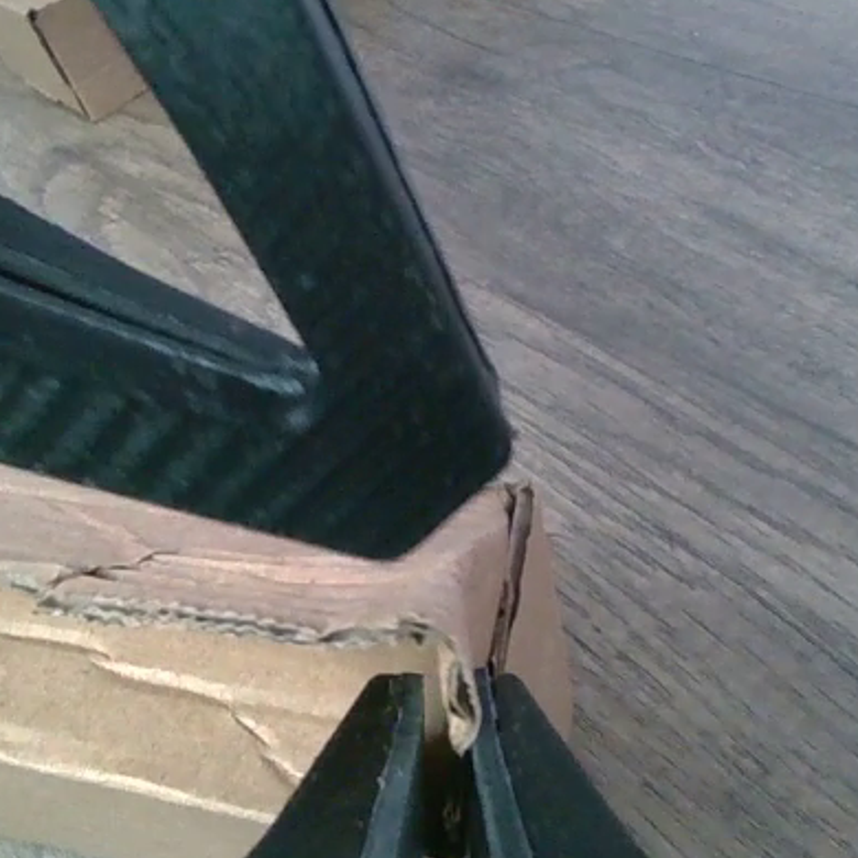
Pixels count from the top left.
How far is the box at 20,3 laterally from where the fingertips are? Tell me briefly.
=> Roughly 18.3 cm left for the box at 20,3.
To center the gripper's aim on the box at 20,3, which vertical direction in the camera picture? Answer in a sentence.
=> Go up.
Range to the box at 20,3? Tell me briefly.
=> About 36.9 cm.
